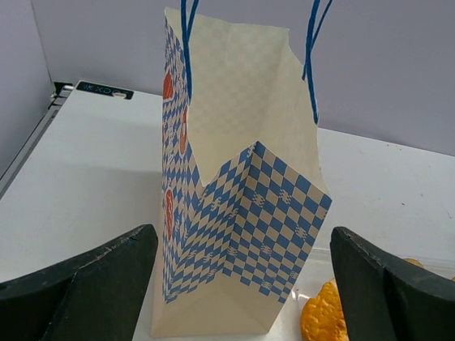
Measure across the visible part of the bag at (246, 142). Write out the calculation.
Physical span ~ 38.6 cm
Opposite edges: (238, 333), (251, 25)
Span in the image = sqrt((251 - 238)**2 + (333 - 25)**2) = 308 px
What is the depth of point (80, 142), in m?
0.567
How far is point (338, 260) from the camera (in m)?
0.136
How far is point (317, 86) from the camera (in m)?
0.710
